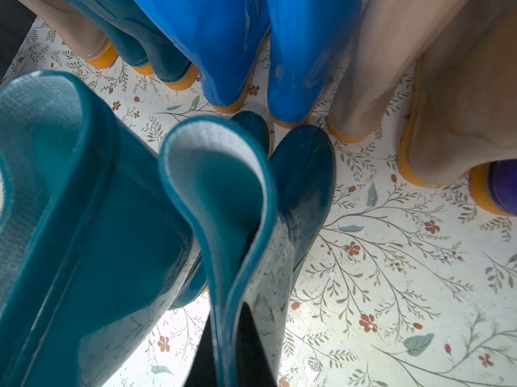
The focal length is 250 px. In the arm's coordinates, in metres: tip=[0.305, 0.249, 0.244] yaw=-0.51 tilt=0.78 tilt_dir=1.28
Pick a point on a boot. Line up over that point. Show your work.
Boot: pixel (208, 10)
Where the gripper would land: (273, 274)
Gap right in the image ≈ -0.030 m
Gap up in the image ≈ 0.191 m
Image right, in the arm's axes = (cos(yaw), sin(yaw)) = (cos(-0.51), sin(-0.51)) = (0.873, -0.488)
Image up, in the arm's axes = (-sin(yaw), cos(yaw)) = (0.488, 0.873)
Move = gap right × image right + gap up × image up = -0.030 × (0.873, -0.488) + 0.191 × (0.488, 0.873) = (0.067, 0.181) m
Target = tip + move = (0.305, 0.249) + (0.067, 0.181) = (0.372, 0.430) m
Distance to move = √(0.067² + 0.181²) = 0.193 m
Lined up before the move (within 0.02 m)? 0.193 ≥ 0.02, so no
